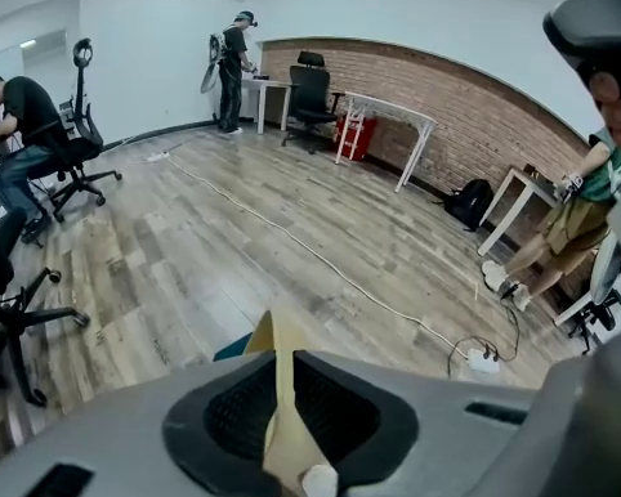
distance from camera to pixel (436, 339) in m? Answer in JSON.
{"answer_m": 0.80}
how about pixel (397, 229), is it farther than 0.6 meters from the camera
Answer in JSON.
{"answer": true}
Work out how far pixel (275, 161) is from the camera's viewpoint. Answer in m. Answer in JSON.
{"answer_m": 1.88}
Need the farther of pixel (139, 319) and pixel (295, 150) from the camera. Answer in JSON.
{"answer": "pixel (295, 150)"}
Pixel (436, 339) to pixel (295, 150), how far in m? Answer in JSON.
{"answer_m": 2.34}
Depth-wise, which is further back, pixel (441, 184) or pixel (143, 362)? Answer in JSON.
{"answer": "pixel (441, 184)"}
Give the 3D distance separating pixel (441, 184) and pixel (139, 319). Answer in m. Answer in JSON.
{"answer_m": 2.88}
